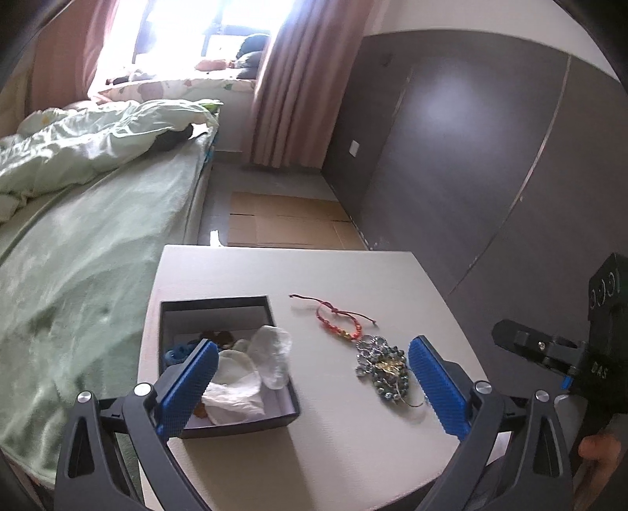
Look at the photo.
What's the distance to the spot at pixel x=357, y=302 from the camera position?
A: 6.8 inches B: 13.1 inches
B: 13.1 inches
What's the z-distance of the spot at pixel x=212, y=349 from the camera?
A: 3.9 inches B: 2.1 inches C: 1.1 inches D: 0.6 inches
A: 3.9 inches
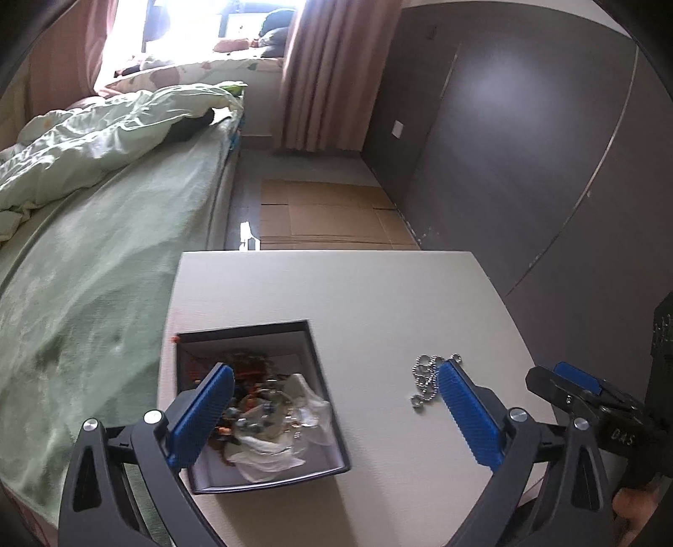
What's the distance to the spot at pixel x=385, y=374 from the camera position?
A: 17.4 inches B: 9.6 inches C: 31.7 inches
B: 9.6 inches
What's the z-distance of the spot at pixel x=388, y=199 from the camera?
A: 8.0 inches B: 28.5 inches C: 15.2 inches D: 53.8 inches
D: 53.8 inches
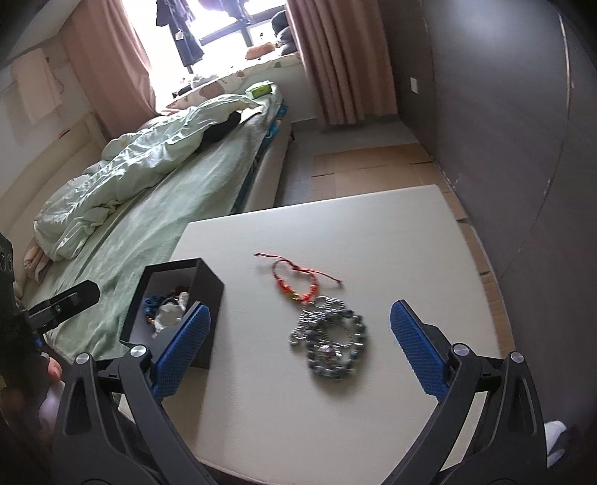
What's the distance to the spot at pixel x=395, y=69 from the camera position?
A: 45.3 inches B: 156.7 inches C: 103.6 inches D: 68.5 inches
A: 45.3 inches
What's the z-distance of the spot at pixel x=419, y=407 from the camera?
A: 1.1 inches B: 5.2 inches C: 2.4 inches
B: 5.2 inches
